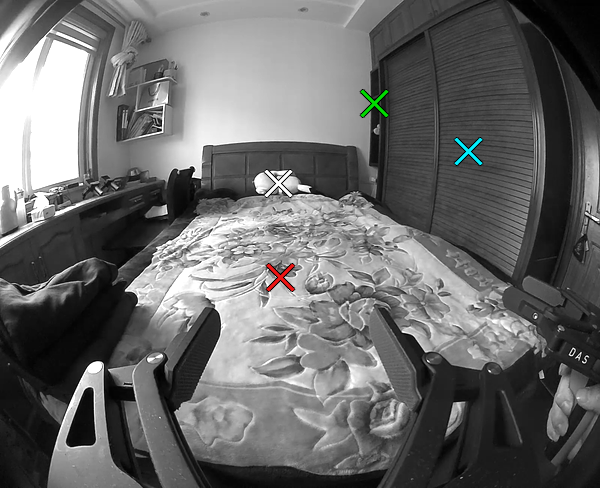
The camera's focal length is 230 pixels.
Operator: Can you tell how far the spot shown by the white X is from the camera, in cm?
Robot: 180.2 cm
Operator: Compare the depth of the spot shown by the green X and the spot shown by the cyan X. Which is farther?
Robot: the spot shown by the green X
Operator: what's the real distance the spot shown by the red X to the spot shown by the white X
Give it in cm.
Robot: 126.7 cm
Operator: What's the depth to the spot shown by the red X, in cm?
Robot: 70.6 cm
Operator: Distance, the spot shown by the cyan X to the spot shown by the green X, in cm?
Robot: 135.3 cm
